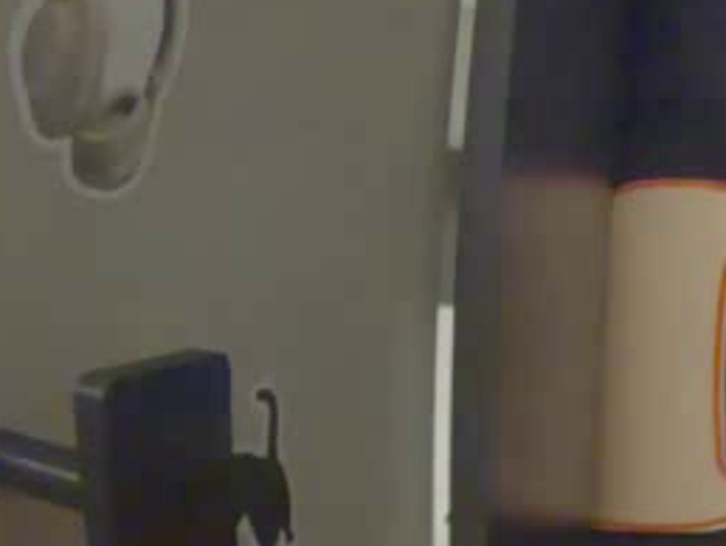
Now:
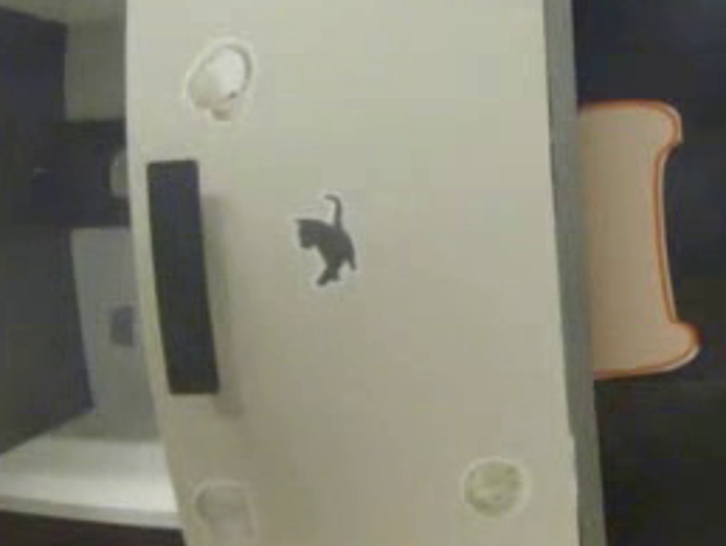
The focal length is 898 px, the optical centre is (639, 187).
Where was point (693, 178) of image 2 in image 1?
out of view
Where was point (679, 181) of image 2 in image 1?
out of view
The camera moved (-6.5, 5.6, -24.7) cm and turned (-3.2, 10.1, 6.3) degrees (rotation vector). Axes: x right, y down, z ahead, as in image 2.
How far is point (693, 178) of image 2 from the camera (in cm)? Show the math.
Match in image 1: out of view, so can't triangulate
Estimated depth ≈ 93.4 cm
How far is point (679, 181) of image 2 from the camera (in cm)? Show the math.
Match in image 1: out of view, so can't triangulate
Estimated depth ≈ 93.1 cm
